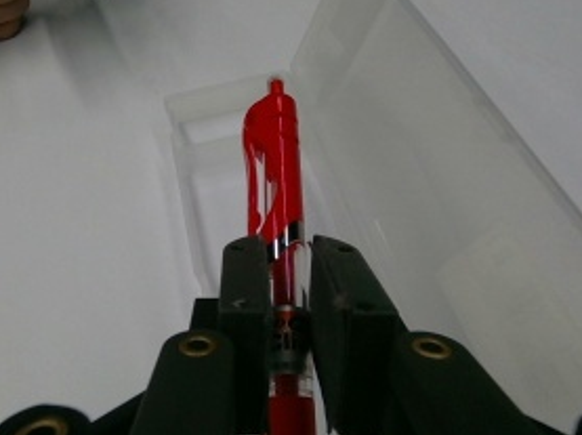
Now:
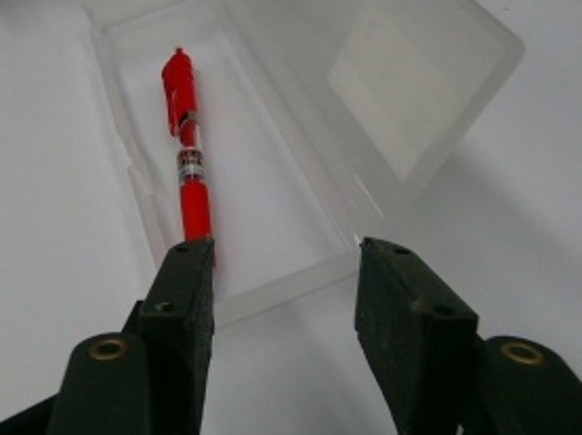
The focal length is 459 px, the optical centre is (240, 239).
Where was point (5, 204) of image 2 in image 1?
[63, 316]
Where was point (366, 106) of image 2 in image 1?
[483, 321]
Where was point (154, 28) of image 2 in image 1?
[234, 130]
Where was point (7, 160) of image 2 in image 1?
[69, 262]
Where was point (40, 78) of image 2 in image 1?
[111, 168]
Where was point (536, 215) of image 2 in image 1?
out of view
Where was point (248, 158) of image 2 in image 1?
hidden
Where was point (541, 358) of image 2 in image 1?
on the gripper
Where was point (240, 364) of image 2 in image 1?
out of view
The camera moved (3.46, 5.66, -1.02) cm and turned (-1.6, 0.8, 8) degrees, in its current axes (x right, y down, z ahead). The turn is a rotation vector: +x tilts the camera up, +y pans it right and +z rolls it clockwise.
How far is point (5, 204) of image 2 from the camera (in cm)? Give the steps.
Match in image 1: (63, 316)
Lens distortion: small
With the camera's turn undone = (63, 316) rotated by (1.6, -0.8, -8) degrees = (68, 328)
Parallax in y = 328 - 204 = 124 px
Pixels from centre = 328 - 239 = 89 px
Depth = (focal length * move down - pixels from centre * move ahead) / parallax = (459 * 5.66 - 89 * (-1.02)) / 124 = (2597.94 - (-90.78)) / 124 = 2688.72 / 124 = 21.7 cm
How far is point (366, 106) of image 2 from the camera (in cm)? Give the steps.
Match in image 1: (483, 321)
Lens distortion: small
With the camera's turn undone = (483, 321) rotated by (1.6, -0.8, -8) degrees = (482, 274)
Parallax in y = 274 - 106 = 168 px
Pixels from centre = 274 - 239 = 35 px
Depth = (focal length * move down - pixels from centre * move ahead) / parallax = (459 * 5.66 - 35 * (-1.02)) / 168 = (2597.94 - (-35.7)) / 168 = 2633.64 / 168 = 15.7 cm
